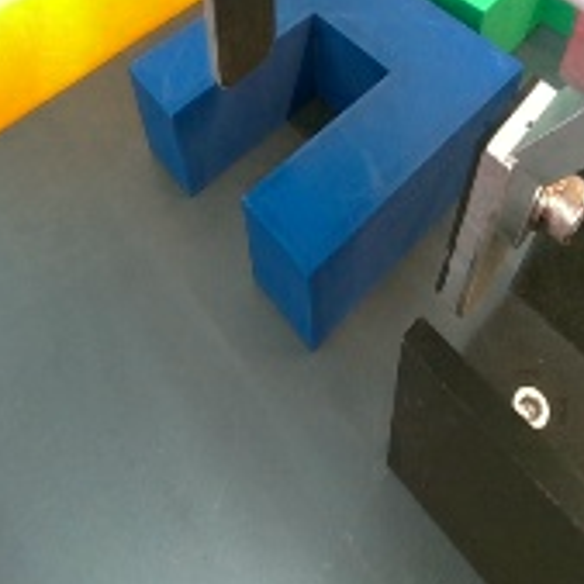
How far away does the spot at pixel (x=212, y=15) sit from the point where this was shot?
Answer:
Roughly 16.5 centimetres.
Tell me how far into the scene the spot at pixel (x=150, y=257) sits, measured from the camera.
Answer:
Roughly 19.3 centimetres.
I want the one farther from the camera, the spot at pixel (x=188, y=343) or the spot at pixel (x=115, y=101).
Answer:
The spot at pixel (x=115, y=101).
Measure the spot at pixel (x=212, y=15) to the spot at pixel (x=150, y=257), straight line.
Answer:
Roughly 6.6 centimetres.
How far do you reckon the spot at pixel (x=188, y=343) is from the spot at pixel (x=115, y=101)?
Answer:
Roughly 10.4 centimetres.
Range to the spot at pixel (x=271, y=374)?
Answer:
Roughly 16.8 centimetres.
